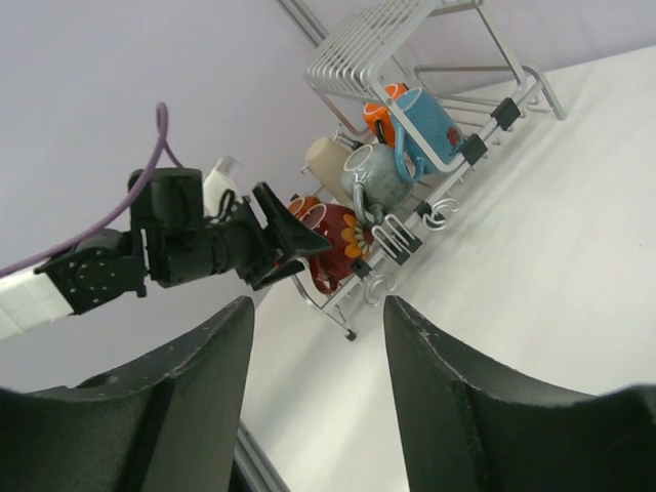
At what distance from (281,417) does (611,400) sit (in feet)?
1.913

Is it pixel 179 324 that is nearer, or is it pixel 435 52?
pixel 435 52

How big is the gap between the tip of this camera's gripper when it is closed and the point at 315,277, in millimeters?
411

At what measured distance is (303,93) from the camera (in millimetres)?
857

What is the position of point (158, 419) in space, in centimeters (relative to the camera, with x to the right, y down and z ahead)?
(-2.8, 2.8, 6.5)

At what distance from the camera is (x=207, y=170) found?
2.552ft

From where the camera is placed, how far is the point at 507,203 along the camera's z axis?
0.514 metres

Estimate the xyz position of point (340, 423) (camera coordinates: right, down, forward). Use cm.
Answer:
(1.6, 21.3, 48.9)

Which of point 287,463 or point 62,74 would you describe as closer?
point 287,463

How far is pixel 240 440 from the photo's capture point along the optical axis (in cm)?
59.3

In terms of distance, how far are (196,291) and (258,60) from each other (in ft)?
1.563

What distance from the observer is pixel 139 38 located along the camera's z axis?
690mm

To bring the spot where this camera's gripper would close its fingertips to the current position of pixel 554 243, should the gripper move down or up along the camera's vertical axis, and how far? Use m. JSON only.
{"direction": "up", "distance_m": 0.027}

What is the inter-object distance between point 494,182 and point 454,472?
541 millimetres

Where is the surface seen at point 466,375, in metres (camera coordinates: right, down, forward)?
(0.027, 0.025, 0.078)

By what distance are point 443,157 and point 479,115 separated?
0.560 feet

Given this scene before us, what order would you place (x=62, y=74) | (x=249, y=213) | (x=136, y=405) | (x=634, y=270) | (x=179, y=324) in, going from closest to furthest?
1. (x=136, y=405)
2. (x=634, y=270)
3. (x=249, y=213)
4. (x=62, y=74)
5. (x=179, y=324)

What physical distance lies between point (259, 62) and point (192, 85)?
0.148 m

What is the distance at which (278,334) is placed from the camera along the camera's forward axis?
27.59 inches

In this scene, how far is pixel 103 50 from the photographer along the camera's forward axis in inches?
26.21

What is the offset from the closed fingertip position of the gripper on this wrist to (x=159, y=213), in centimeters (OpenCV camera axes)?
(-16.0, -5.5, 23.9)

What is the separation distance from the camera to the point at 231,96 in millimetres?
781

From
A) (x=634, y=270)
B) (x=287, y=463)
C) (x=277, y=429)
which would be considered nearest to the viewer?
(x=634, y=270)

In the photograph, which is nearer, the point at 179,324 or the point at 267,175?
the point at 179,324

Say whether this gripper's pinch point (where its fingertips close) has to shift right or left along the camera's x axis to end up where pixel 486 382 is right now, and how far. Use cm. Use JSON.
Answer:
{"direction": "right", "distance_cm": 3.3}

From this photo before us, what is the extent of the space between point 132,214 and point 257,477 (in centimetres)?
37.3

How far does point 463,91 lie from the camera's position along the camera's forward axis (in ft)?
2.466
